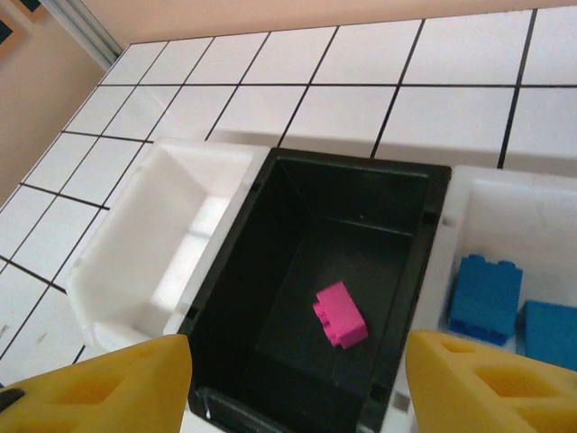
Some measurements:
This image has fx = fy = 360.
To reach the white bin at x=505, y=194 from the image centre, should the gripper move towards or away from the image's right edge?
Answer:
Towards
If the image were mistakenly rotated a full 360 degrees, which side of centre would the white bin at x=505, y=194 land on, left or right?
Answer:
Right
